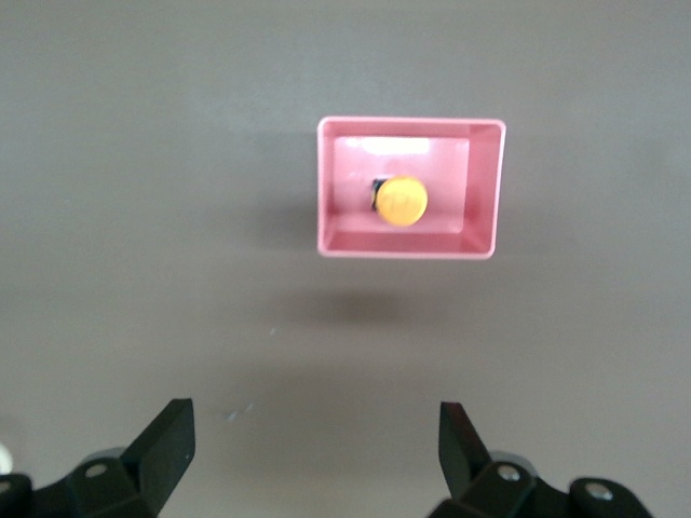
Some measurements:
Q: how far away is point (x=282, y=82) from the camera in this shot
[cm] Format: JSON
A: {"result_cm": 37.7}
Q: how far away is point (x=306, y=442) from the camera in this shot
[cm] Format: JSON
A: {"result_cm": 46.2}
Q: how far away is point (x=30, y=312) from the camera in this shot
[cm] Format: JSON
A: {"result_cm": 42.6}
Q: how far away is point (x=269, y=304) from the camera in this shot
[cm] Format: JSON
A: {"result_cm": 42.5}
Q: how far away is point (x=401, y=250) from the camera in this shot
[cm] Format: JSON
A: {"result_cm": 35.5}
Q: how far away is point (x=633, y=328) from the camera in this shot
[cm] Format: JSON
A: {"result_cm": 43.2}
